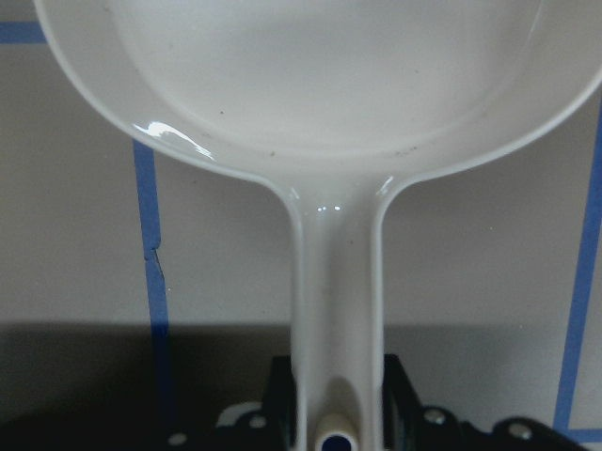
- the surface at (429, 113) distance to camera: 21 cm
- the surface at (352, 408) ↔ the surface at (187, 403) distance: 14 cm
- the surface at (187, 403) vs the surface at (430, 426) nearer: the surface at (430, 426)
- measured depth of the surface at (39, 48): 21 cm
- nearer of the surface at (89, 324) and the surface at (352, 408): the surface at (352, 408)
